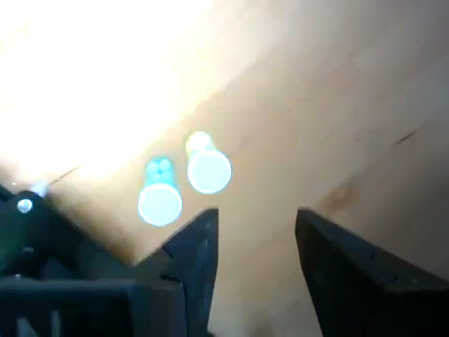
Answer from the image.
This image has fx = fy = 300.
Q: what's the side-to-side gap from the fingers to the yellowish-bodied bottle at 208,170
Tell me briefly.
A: It's 2.2 centimetres left.
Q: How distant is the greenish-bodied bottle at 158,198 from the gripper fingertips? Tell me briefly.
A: The gap is 9.8 centimetres.
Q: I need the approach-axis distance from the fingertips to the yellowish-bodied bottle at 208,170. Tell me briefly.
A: About 7.3 centimetres.
